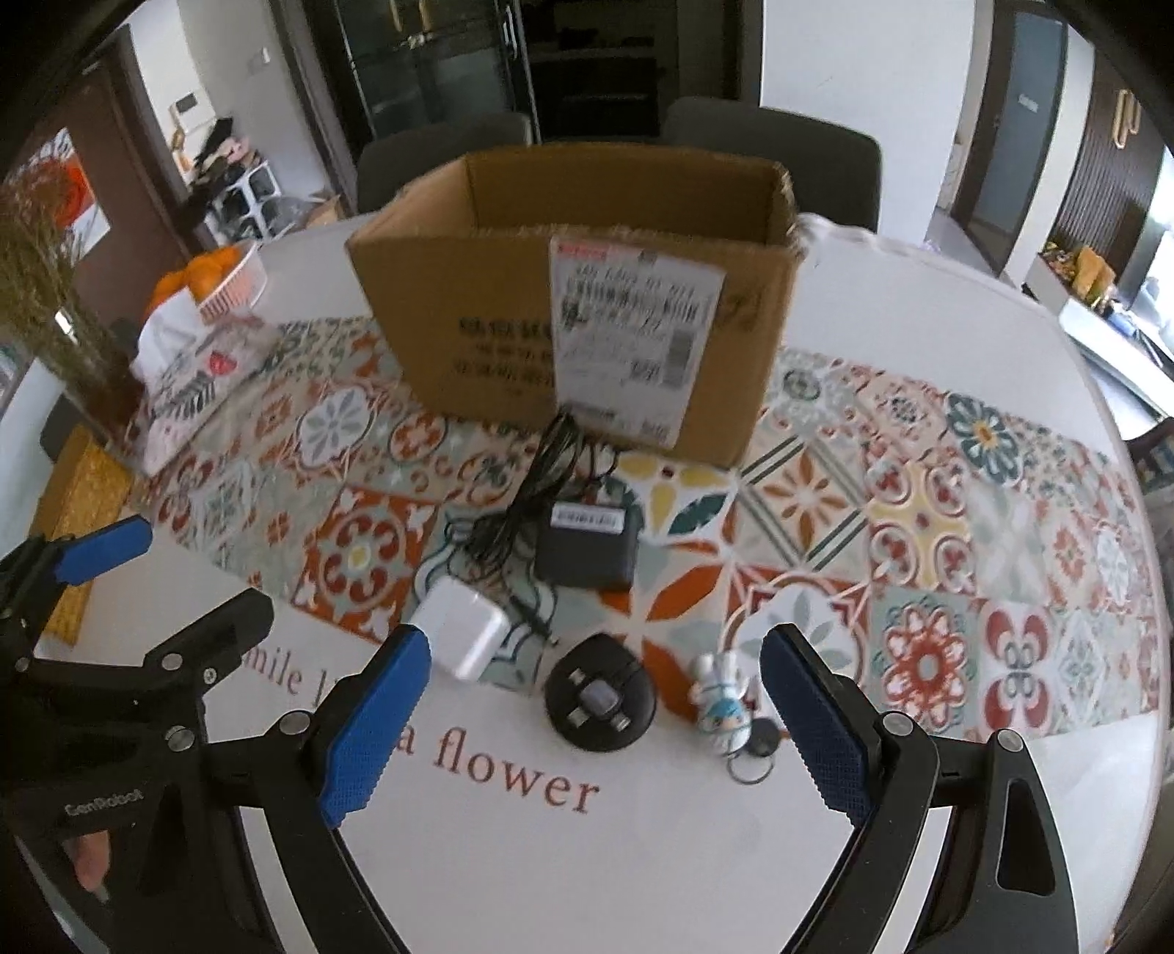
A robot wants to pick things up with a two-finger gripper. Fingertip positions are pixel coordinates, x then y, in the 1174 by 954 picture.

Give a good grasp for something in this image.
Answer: [[703, 787], [722, 622]]

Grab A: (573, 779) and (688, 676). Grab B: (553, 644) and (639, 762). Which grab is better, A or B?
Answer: B

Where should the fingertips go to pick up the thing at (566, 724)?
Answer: [[549, 749], [654, 647]]

